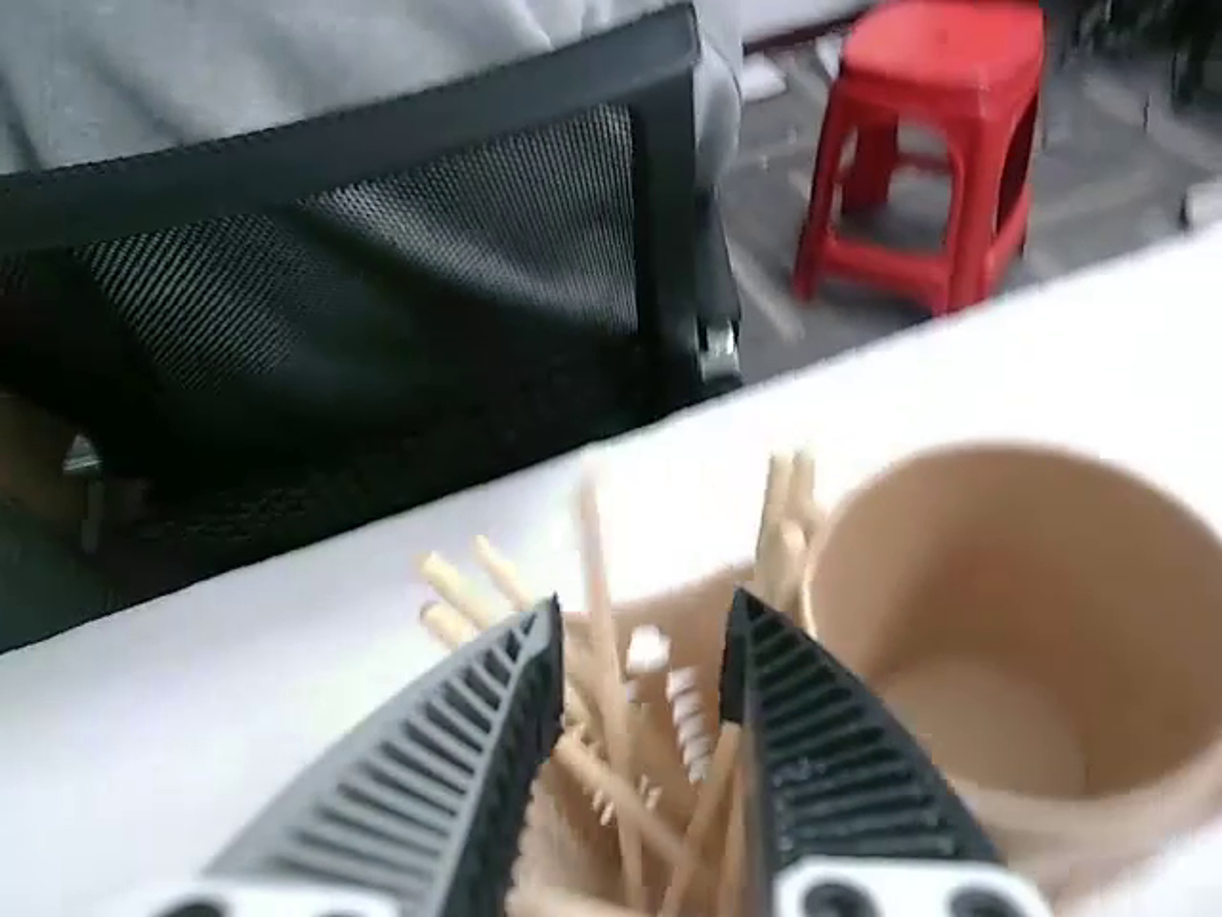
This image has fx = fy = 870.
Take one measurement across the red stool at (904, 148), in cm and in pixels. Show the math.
Actual span ≈ 35.7 cm
Opposite edges: (820, 139), (1027, 163)
Span in the image = √((1027 − 820)² + (163 − 139)²) = 208 px
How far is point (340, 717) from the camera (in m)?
0.328
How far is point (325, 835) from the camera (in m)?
0.082
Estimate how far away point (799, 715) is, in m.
0.099
